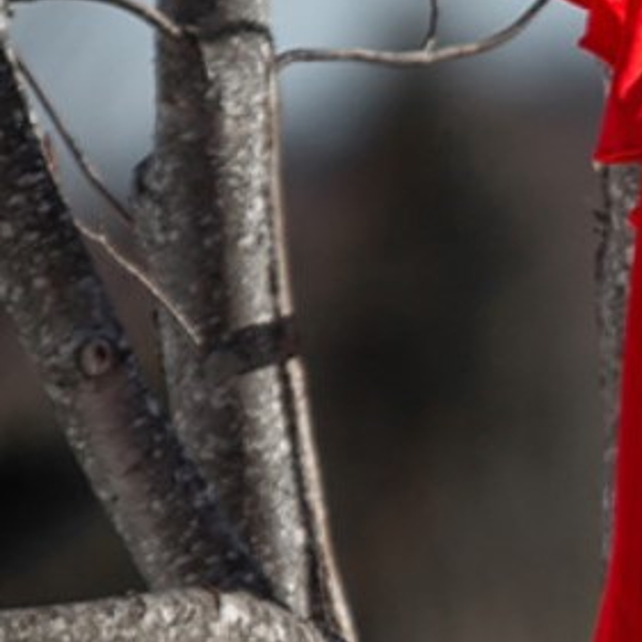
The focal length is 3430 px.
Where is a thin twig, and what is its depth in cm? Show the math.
Pixel: (412, 55)
Opposite edges: (277, 67), (544, 5)
Apparent size = √((544 - 277)² + (67 - 5)²) = 274 px
Physical size ≈ 25.0 cm
Depth = focal length × physical size / apparent size = 3430 × 25.0 / 274 = 313.0 cm
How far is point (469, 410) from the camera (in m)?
4.061
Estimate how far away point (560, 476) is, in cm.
410.2
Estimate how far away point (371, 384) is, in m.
4.053
